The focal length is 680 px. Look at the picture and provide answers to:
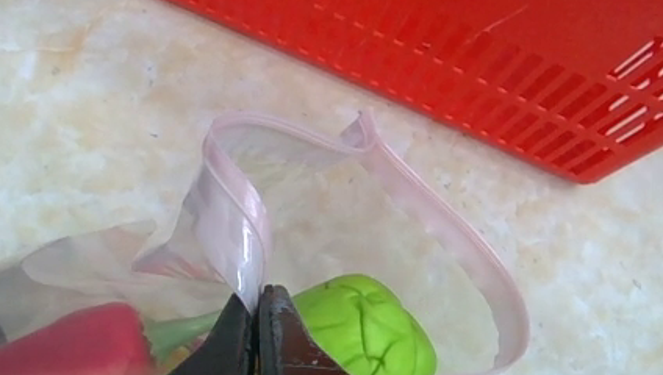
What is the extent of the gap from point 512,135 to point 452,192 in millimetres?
60

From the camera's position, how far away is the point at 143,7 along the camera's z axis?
502mm

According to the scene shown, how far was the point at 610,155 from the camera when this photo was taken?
0.488 meters

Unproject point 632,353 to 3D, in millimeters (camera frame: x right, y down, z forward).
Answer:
(205, 115, 481)

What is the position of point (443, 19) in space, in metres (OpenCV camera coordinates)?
(0.068, -0.104, 0.433)

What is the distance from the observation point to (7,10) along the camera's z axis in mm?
466

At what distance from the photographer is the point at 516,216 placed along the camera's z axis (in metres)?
0.510

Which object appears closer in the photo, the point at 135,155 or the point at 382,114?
the point at 135,155

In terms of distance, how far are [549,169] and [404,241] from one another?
0.444 ft

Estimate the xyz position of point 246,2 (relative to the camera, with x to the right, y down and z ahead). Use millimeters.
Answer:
(-61, -129, 474)

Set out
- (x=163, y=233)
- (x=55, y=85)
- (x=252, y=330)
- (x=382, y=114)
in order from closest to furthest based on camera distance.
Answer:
(x=252, y=330)
(x=163, y=233)
(x=55, y=85)
(x=382, y=114)

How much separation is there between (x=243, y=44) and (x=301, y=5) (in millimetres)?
73

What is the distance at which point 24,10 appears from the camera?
0.470 metres

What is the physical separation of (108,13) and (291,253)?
8.93 inches

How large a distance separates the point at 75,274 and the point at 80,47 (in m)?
0.176

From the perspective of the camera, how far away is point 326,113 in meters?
0.504

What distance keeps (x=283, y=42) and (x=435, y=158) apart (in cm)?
14.1

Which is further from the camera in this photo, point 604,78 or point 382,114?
point 382,114

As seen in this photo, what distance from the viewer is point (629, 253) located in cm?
52.3

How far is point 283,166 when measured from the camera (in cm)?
47.0

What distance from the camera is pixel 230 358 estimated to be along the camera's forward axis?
98mm

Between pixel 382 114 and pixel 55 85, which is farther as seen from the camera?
pixel 382 114

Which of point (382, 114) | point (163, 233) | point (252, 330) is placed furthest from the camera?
point (382, 114)
